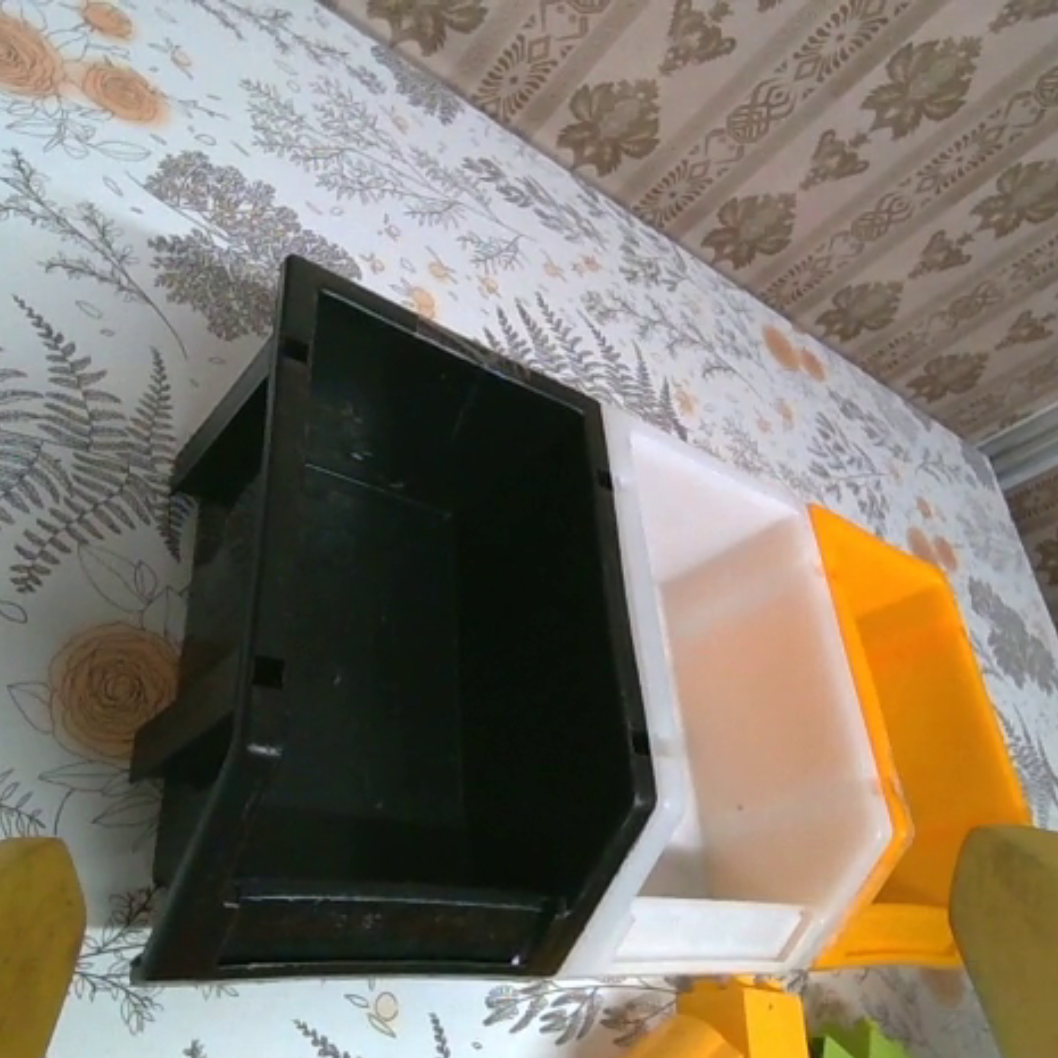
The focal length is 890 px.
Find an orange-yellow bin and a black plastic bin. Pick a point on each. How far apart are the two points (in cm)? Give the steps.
Orange-yellow bin: pixel (936, 738), depth ≈ 41.8 cm
Black plastic bin: pixel (399, 751), depth ≈ 28.8 cm
Offset in the image plane ≈ 24.1 cm
Depth offset = 41.8 - 28.8 = 13.0 cm
Distance = sqrt(offset in the image plane^2 + depth offset^2) = sqrt(24.1^2 + 13.0^2) = 27.4 cm
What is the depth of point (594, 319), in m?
0.491
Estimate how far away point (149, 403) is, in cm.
28.8
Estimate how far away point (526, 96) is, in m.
0.547
